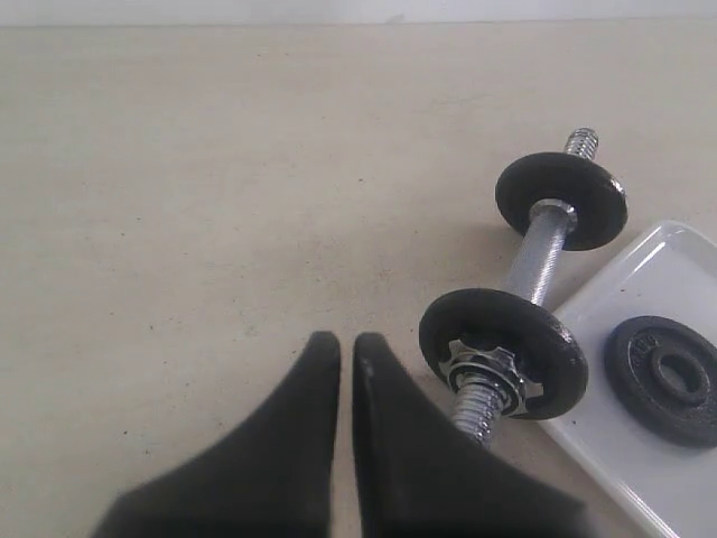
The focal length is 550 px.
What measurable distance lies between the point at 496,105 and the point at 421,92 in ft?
0.255

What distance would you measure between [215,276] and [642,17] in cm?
71.2

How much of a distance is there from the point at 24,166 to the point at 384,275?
264 mm

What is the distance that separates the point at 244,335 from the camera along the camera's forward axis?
13.21 inches

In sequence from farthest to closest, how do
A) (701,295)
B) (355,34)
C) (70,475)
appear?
(355,34), (701,295), (70,475)

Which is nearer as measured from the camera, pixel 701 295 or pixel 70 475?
pixel 70 475

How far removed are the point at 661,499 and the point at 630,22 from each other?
643 mm

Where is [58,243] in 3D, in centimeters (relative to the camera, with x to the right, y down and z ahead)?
(-18.9, 0.0, 35.4)

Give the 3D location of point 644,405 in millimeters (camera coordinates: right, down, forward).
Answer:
(177, 99, 341)

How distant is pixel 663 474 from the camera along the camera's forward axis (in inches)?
12.95

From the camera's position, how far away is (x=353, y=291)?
371mm

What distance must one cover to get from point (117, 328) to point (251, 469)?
282 mm

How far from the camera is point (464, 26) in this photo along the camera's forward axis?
65.2 cm

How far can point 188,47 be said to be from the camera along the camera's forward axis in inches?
20.50

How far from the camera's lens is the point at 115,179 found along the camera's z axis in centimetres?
39.8

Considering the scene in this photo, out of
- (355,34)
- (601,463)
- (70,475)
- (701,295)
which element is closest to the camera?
(70,475)

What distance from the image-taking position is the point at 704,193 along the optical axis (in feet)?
1.710

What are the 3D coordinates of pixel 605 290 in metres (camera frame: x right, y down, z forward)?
(0.187, 0.035, 0.416)

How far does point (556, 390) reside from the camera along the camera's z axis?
276 millimetres

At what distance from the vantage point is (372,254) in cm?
39.5

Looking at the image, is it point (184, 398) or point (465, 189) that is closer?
point (184, 398)

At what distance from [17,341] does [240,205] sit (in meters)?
0.162

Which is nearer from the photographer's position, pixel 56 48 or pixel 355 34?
pixel 56 48
